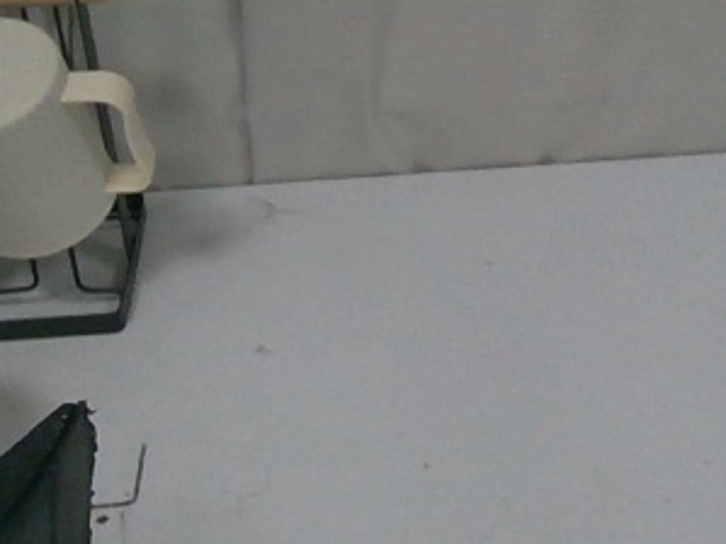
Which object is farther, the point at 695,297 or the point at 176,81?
the point at 176,81

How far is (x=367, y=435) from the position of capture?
0.466 metres

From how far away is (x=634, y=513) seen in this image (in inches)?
16.66

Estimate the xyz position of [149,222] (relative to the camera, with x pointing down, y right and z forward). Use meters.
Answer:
(-0.033, -0.139, 0.628)

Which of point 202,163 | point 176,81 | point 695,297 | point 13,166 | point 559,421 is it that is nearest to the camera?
point 13,166

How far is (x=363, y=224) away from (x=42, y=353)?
0.210 meters

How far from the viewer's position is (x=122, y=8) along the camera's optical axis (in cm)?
55.2

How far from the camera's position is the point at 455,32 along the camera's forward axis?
586 millimetres

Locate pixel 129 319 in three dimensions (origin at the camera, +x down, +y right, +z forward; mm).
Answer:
(26, -130, 544)

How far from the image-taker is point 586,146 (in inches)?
26.07

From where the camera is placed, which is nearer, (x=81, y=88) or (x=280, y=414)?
(x=81, y=88)

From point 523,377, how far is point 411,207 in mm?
174

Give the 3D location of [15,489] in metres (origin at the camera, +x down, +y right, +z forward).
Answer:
(0.019, -0.031, 0.089)

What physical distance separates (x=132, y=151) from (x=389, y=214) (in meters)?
0.201

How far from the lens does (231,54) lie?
582 millimetres

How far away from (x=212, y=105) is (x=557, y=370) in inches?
10.63

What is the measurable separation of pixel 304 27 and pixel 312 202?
0.404 feet

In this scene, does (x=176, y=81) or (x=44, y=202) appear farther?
(x=176, y=81)

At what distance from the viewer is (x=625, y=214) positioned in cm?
61.9

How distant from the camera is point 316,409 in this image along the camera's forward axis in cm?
48.3

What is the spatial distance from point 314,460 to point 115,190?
0.170 m

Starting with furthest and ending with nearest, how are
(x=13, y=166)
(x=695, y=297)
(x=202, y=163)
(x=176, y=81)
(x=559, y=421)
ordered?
1. (x=202, y=163)
2. (x=176, y=81)
3. (x=695, y=297)
4. (x=559, y=421)
5. (x=13, y=166)

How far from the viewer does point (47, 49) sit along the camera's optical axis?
0.439 m
